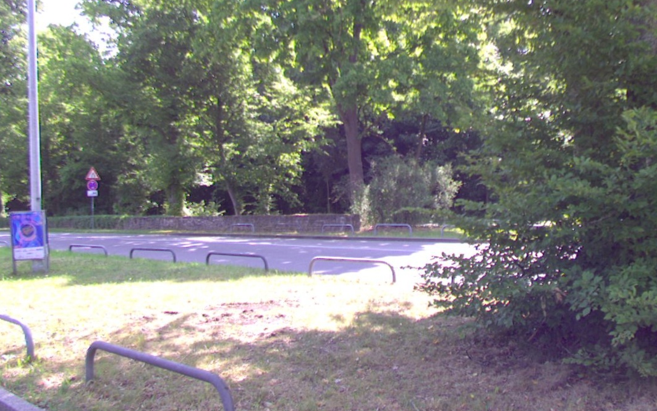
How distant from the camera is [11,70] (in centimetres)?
5389

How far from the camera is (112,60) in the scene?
38.3 m

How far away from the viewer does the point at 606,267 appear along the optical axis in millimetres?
4321

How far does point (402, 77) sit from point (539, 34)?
20.2 meters

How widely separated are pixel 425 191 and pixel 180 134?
1460 centimetres

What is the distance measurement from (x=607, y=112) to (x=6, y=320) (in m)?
7.23

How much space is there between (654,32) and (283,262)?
38.2 ft

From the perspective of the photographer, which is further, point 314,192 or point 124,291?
point 314,192

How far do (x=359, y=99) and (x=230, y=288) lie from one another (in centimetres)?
2024

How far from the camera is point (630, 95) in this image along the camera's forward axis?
4.57 metres

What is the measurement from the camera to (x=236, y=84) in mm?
33917

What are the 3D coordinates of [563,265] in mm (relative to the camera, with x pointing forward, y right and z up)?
(5237, 2059, -507)

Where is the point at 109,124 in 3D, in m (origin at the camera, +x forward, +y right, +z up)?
(38.06, -12.97, 4.72)

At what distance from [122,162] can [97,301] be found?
32.1 m

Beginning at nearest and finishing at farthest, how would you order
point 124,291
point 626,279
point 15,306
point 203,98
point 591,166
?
1. point 626,279
2. point 591,166
3. point 15,306
4. point 124,291
5. point 203,98

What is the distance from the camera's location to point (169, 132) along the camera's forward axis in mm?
37785

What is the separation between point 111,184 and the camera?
48666 millimetres

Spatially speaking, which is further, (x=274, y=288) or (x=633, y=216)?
(x=274, y=288)

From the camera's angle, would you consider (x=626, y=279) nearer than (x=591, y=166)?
Yes

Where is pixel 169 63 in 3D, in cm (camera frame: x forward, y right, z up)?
(2945, -734, 646)

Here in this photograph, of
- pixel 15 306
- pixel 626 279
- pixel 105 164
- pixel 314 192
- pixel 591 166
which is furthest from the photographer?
pixel 314 192

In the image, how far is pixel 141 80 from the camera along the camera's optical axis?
105 feet

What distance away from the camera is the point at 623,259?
4660mm
